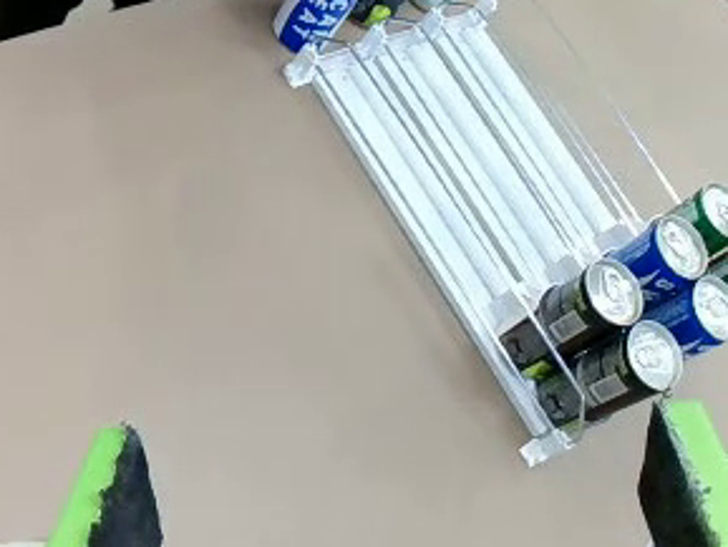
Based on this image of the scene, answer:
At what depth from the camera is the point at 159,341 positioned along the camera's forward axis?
1.991ft

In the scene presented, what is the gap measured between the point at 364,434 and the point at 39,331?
0.778 feet

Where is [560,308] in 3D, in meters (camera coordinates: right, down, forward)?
(0.142, 0.027, 0.650)

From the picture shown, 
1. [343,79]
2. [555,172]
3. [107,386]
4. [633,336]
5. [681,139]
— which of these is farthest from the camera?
[681,139]

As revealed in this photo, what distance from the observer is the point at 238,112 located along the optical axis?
2.320 ft

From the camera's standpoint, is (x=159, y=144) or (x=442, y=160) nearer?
(x=159, y=144)

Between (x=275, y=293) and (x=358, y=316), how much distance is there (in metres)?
0.066

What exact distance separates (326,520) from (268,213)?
0.760 ft

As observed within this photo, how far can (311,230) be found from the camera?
2.277ft

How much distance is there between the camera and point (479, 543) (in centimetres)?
65.4

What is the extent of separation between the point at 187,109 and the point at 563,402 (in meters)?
0.366

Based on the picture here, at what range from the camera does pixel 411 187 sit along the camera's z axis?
2.441ft

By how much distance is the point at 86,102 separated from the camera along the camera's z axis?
2.135 feet

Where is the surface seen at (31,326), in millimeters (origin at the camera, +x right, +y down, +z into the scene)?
(-216, 37, 571)

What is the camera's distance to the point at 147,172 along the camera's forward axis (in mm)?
650

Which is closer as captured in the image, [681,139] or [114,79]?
[114,79]

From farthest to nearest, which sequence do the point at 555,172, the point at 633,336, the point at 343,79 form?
the point at 555,172
the point at 343,79
the point at 633,336

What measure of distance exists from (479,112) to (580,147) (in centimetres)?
11.8

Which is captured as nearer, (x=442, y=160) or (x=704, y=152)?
(x=442, y=160)

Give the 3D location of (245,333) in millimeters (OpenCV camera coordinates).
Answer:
(-83, 43, 637)

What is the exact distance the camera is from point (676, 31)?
1.040 metres

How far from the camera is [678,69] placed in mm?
1007

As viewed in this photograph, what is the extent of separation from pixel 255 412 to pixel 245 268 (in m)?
0.107
